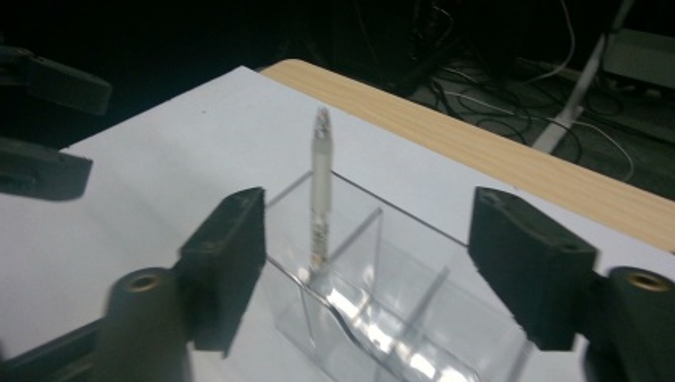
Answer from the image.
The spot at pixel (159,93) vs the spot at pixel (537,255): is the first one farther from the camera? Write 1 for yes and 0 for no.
1
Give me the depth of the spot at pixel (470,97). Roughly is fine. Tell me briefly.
Estimated at 1.56 meters.
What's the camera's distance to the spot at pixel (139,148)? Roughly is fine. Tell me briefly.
Estimated at 0.38 meters.
